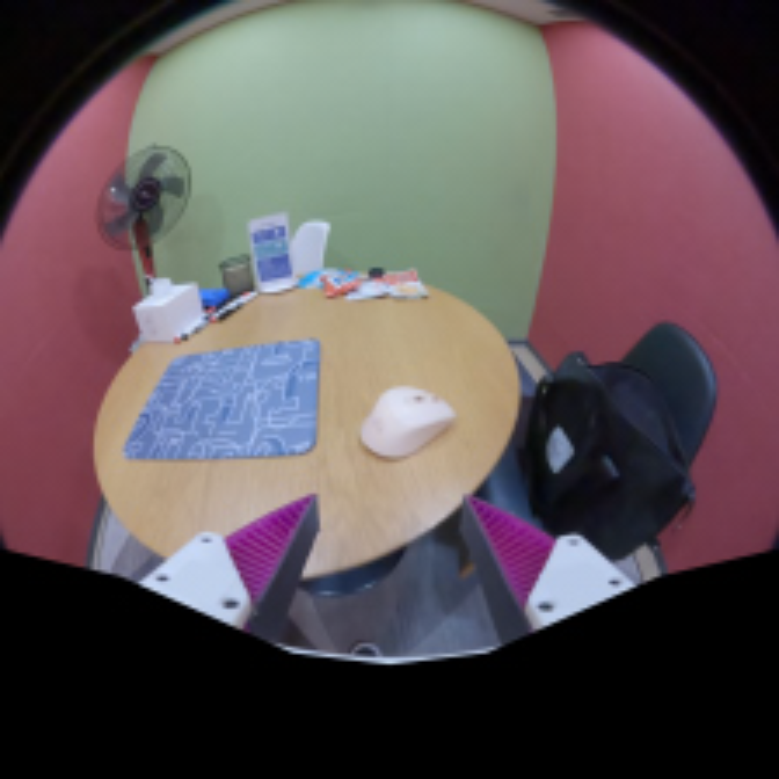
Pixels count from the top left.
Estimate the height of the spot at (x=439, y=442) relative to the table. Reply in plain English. Its height is 0.0 cm.
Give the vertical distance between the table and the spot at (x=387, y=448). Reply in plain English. It's 1.7 cm up.
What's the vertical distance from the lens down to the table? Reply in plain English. It's 27.1 cm up.
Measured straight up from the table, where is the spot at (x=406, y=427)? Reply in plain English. Its height is 3.7 cm.
